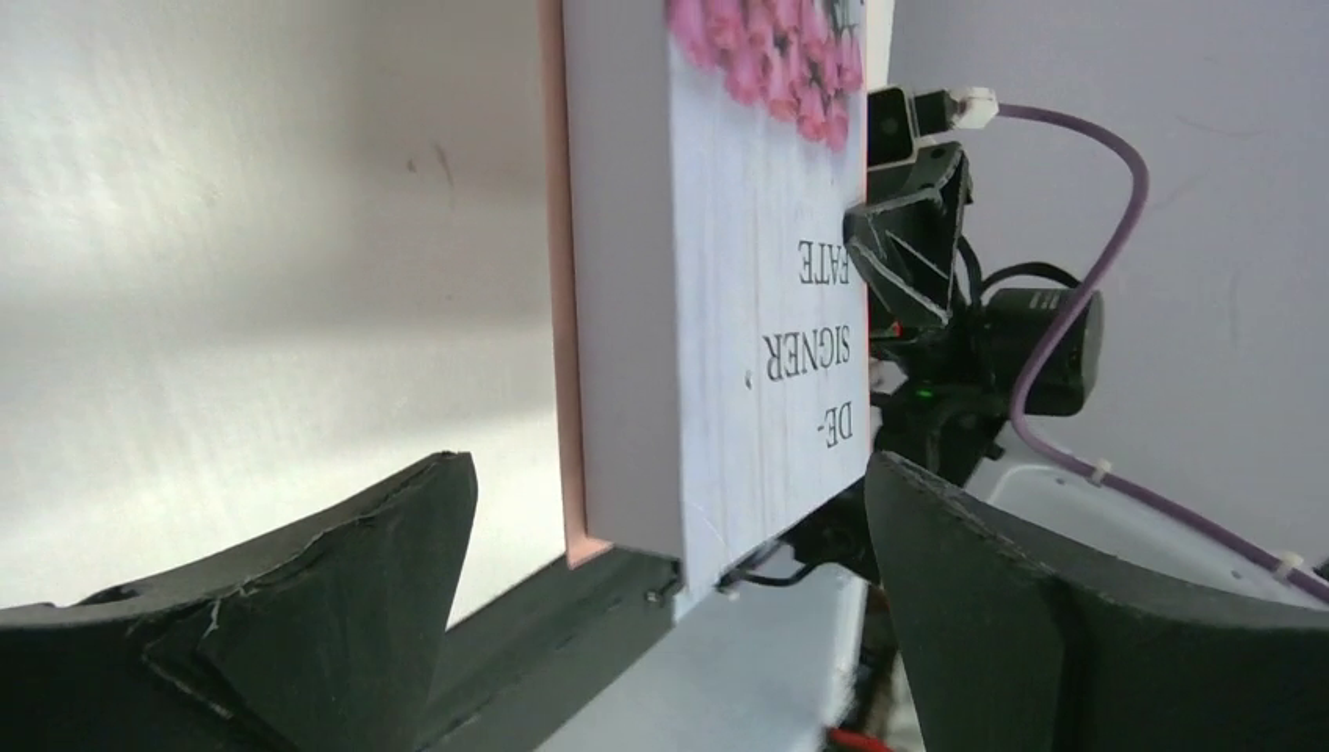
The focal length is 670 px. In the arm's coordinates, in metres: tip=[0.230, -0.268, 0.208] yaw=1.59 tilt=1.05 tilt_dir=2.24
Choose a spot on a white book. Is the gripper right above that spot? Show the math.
White book: at (717, 102)
Spot straight below the gripper: (265, 348)
Gap right in the image ≈ 0.065 m
Gap up in the image ≈ 0.082 m
Image right, in the arm's axes = (cos(yaw), sin(yaw)) = (cos(1.59), sin(1.59)) = (-0.019, 1.000)
Image up, in the arm's axes = (-sin(yaw), cos(yaw)) = (-1.000, -0.019)
Move = gap right × image right + gap up × image up = 0.065 × (-0.019, 1.000) + 0.082 × (-1.000, -0.019) = (-0.083, 0.063) m
New position = tip + move = (0.230, -0.268) + (-0.083, 0.063) = (0.147, -0.205) m
Length of the move = √((-0.083)² + 0.063²) = 0.104 m
Lined up (within 0.02 m)? 0.104 ≥ 0.02, so no
